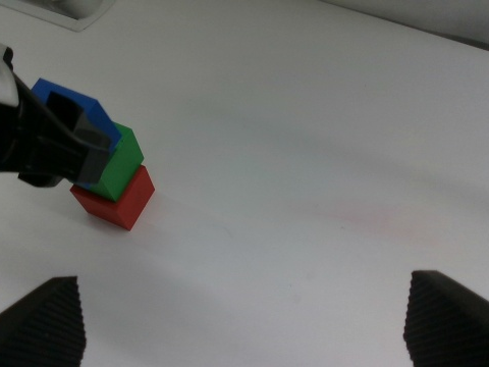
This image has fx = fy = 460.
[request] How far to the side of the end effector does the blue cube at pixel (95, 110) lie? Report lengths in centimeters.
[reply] 10.6 centimetres left.
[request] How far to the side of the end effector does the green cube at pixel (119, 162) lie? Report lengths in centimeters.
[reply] 10.2 centimetres left.
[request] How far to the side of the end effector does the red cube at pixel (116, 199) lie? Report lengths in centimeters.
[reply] 11.0 centimetres left.
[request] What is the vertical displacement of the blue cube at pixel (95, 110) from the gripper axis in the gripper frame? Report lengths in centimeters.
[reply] You need 0.7 centimetres up.
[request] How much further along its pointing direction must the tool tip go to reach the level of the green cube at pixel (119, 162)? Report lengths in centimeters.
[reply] Around 28.0 centimetres to go.
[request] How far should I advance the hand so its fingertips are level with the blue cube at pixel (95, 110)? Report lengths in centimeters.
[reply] Something like 23.6 centimetres.
